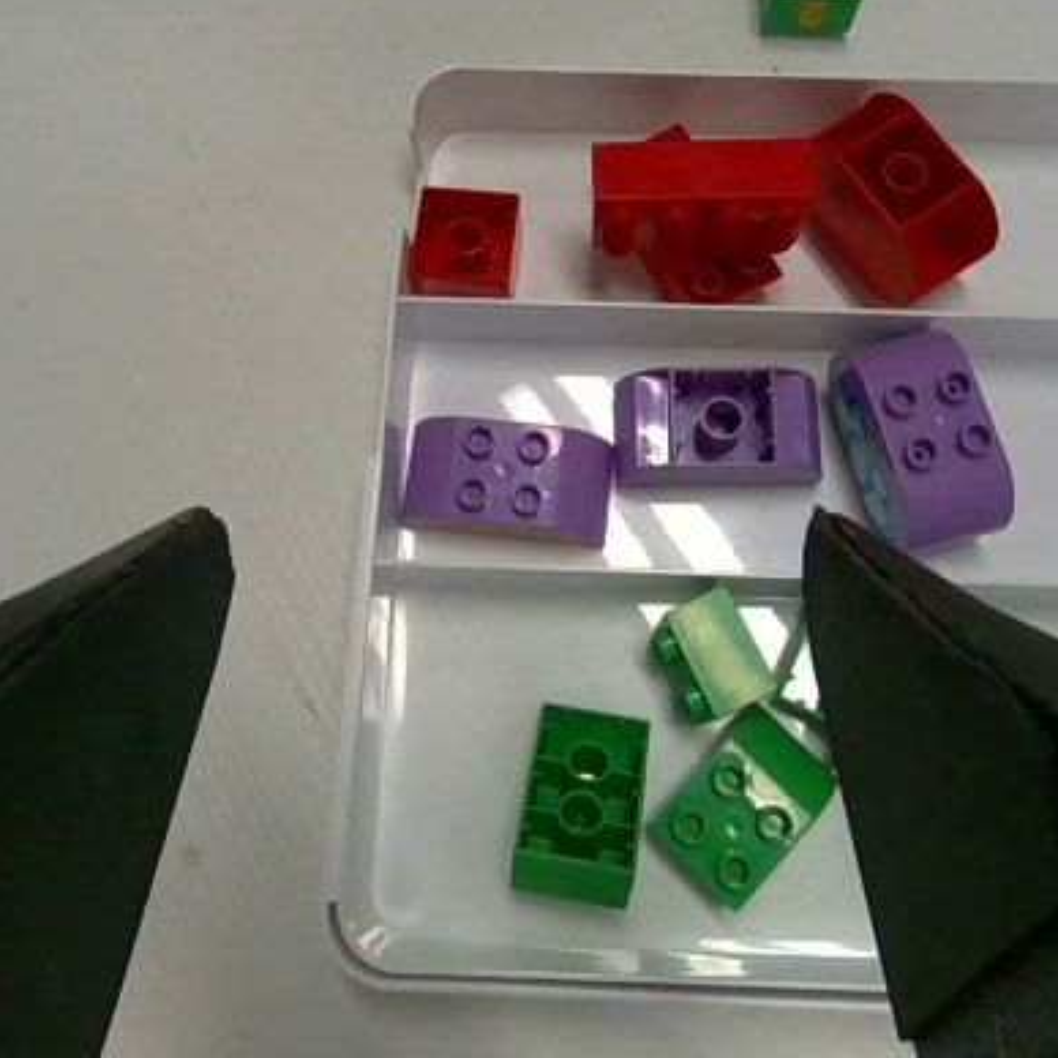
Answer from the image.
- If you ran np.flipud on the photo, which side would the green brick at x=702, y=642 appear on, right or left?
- right
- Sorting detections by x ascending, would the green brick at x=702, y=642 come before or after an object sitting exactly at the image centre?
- after
